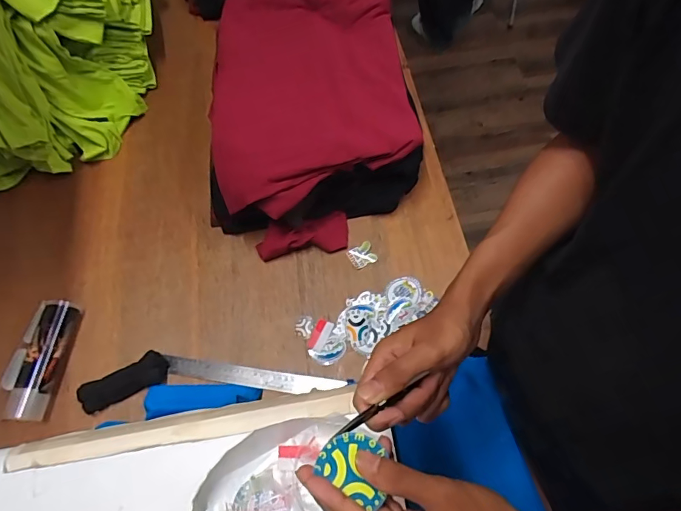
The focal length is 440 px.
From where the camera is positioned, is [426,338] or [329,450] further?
[426,338]

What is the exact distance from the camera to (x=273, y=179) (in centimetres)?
69.2

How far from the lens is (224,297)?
76.5 centimetres

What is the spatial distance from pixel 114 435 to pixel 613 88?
0.610 metres

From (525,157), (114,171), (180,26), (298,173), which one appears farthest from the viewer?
(525,157)

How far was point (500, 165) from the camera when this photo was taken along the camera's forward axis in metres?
1.759

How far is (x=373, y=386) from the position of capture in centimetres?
34.2

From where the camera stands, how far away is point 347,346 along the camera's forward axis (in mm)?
716

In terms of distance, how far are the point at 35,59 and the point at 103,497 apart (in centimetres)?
71.0

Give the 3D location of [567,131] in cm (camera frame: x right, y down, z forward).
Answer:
(20.1, -10.9, 38.2)

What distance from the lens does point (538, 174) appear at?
0.434 m

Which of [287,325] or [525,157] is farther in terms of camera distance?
[525,157]

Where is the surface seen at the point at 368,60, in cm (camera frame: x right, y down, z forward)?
(5.9, -39.7, 90.0)

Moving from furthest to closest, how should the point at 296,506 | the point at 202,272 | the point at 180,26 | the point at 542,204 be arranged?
the point at 180,26 → the point at 202,272 → the point at 296,506 → the point at 542,204

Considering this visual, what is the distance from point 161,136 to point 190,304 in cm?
36.3

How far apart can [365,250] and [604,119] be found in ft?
1.594

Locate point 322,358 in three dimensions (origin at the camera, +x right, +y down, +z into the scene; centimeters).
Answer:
(-2.7, 16.4, 71.1)

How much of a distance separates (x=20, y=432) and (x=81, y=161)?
0.489 m

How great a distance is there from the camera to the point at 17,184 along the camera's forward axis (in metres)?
0.887

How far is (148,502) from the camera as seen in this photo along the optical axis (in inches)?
19.51

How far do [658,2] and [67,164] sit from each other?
94.3 centimetres

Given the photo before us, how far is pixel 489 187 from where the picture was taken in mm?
1728

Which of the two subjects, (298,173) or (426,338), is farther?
(298,173)
